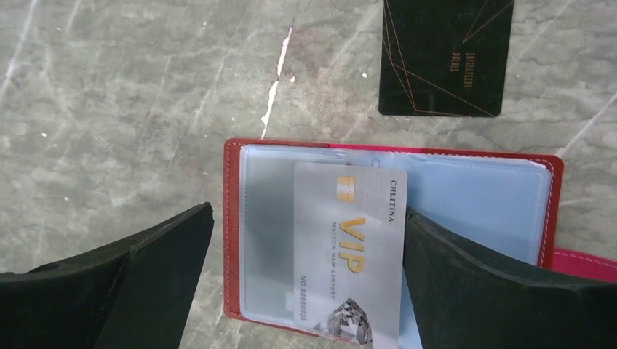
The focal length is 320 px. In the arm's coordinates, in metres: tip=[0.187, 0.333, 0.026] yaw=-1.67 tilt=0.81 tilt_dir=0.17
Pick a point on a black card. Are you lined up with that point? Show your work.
Black card: at (446, 35)
Where the gripper would land, going straight down: (305, 210)
Offset right in the picture ≈ 0.063 m
Offset up in the picture ≈ 0.080 m
Picture right, in the arm's axes = (cos(yaw), sin(yaw)) = (cos(-1.67), sin(-1.67)) = (-0.099, -0.995)
Picture up, in the arm's axes = (-sin(yaw), cos(yaw)) = (0.995, -0.099)
Move = offset right × picture right + offset up × picture up = 0.063 × (-0.099, -0.995) + 0.080 × (0.995, -0.099) = (0.073, -0.071) m
New position = tip + move = (0.187, 0.333) + (0.073, -0.071) = (0.260, 0.262) m
Distance to move = √(0.073² + (-0.071)²) = 0.102 m
Lined up (within 0.02 m)? 0.102 ≥ 0.02, so no
